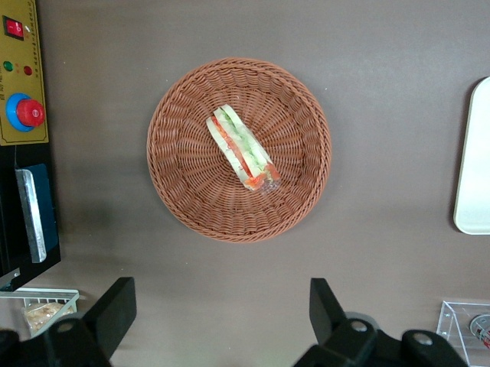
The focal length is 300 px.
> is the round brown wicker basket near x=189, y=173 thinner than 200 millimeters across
No.
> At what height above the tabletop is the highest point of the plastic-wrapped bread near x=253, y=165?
Approximately 132 millimeters.
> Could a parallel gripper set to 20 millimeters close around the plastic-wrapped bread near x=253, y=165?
No.
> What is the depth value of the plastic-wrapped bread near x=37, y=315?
Approximately 595 millimeters.
